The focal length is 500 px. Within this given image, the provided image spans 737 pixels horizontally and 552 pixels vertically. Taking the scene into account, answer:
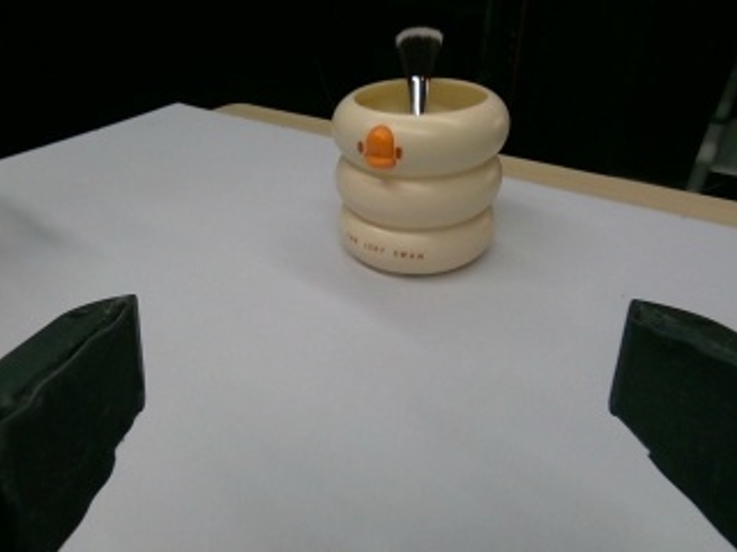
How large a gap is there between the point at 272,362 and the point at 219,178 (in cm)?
25.5

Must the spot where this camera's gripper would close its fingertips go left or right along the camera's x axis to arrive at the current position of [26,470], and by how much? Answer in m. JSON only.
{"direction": "left", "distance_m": 0.039}

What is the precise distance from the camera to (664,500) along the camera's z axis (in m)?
0.192

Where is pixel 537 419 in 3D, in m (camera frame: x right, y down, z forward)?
(0.073, 0.062, 0.223)

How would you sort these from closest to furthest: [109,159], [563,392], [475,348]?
[563,392] → [475,348] → [109,159]

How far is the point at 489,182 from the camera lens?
0.292 metres

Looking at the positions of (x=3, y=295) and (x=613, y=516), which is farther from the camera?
(x=3, y=295)

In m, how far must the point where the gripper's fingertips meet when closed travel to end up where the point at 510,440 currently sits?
0.133

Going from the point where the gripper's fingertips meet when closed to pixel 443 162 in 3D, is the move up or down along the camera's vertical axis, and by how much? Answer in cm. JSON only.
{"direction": "up", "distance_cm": 6.7}

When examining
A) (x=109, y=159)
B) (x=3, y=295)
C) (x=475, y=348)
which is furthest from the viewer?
(x=109, y=159)

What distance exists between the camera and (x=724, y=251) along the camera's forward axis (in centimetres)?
32.7

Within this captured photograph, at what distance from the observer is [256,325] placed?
0.279 m

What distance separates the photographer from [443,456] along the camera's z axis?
208 mm

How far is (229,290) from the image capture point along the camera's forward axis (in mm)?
308

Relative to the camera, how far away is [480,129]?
0.269 meters

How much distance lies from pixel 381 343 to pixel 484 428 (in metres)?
0.070

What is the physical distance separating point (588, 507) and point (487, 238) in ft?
0.540

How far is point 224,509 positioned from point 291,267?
0.550ft

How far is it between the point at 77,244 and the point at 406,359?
0.269m

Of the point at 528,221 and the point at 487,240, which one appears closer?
the point at 487,240

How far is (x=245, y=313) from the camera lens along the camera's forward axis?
0.946 ft

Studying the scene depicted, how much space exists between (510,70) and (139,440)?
1892mm

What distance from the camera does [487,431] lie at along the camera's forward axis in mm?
218

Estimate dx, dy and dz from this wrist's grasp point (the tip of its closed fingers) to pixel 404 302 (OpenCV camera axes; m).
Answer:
(0.021, 0.009, 0.180)

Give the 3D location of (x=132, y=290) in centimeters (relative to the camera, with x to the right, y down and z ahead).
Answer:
(-15.2, 1.0, 31.0)

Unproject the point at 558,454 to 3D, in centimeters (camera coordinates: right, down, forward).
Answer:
(7.6, 7.2, 20.9)

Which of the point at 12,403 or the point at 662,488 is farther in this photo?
the point at 662,488
